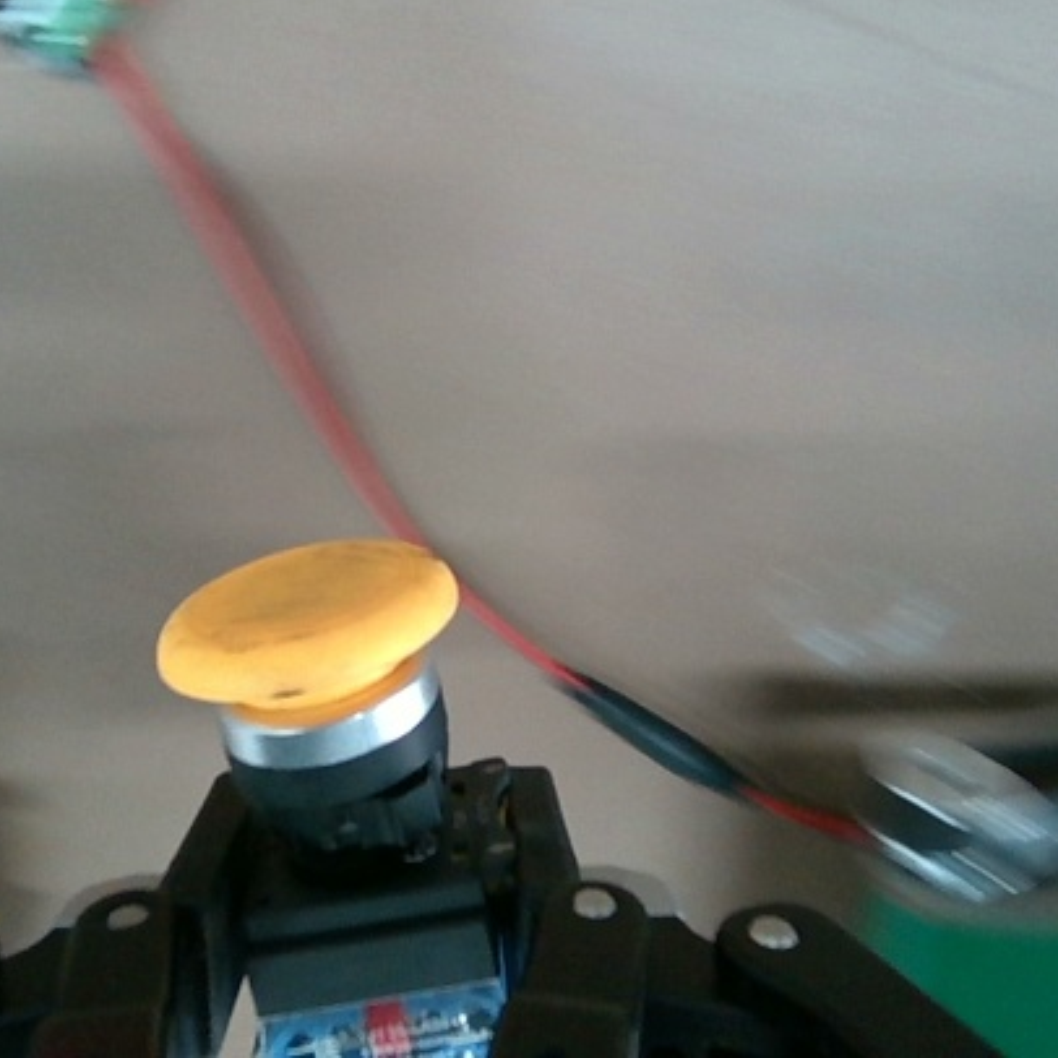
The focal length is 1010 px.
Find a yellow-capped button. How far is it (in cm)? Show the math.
Pixel: (311, 626)
Edges: (165, 679), (453, 578)
Size in the image = sqrt((453 - 165)^2 + (679 - 578)^2) = 305 px
True size ≈ 3.8 cm
Depth = focal length * true size / size in the image = 1010 * 3.8 / 305 = 12.6 cm
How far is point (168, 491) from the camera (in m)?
0.252
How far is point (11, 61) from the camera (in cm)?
22.1
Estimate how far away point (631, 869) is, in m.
0.286
